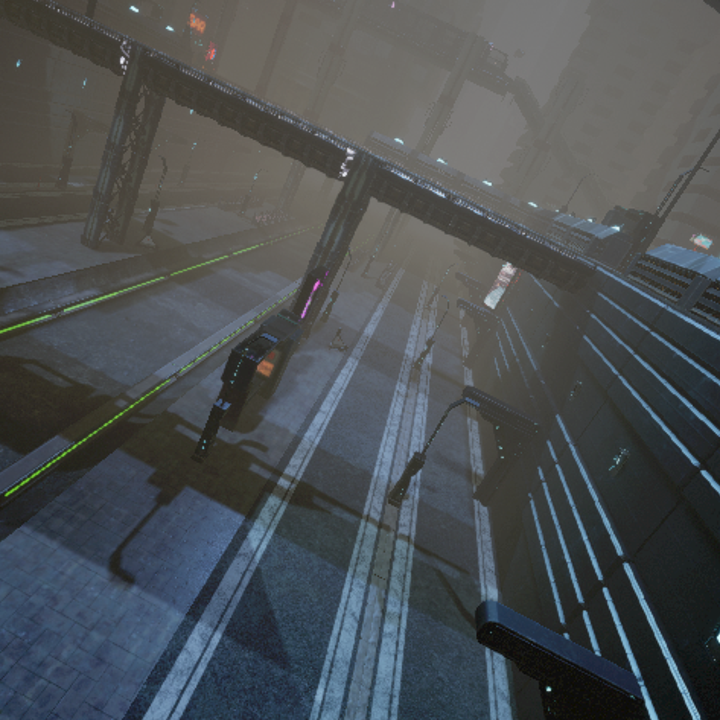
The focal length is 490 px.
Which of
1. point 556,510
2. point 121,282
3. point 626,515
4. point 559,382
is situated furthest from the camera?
point 121,282

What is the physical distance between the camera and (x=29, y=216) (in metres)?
29.2

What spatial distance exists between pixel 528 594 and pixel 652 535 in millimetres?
5825

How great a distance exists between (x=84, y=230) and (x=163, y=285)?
5.61 meters

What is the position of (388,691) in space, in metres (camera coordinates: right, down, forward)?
(0.76, 8.89, 14.22)

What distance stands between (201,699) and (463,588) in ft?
33.2

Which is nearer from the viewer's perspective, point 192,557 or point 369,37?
point 192,557

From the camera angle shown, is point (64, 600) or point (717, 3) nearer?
point (64, 600)

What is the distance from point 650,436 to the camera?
14.5 metres

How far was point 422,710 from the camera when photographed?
14.2 m

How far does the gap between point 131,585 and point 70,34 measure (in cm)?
2759

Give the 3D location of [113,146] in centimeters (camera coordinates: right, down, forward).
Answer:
(-1416, -1231, 2658)

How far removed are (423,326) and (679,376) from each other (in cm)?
3142

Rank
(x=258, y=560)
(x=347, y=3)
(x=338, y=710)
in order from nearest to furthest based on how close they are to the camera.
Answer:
(x=338, y=710) < (x=258, y=560) < (x=347, y=3)

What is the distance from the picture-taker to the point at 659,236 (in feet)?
169

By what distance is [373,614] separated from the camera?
1607 cm

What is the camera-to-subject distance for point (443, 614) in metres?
17.4

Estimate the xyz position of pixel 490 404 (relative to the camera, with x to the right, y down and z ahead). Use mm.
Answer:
(5832, 1837, 22203)

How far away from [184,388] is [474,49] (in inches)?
2359

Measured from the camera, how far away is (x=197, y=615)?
1352cm

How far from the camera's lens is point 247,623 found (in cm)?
1398

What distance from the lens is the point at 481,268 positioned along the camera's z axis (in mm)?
60443

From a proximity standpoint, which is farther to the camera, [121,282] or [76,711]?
[121,282]
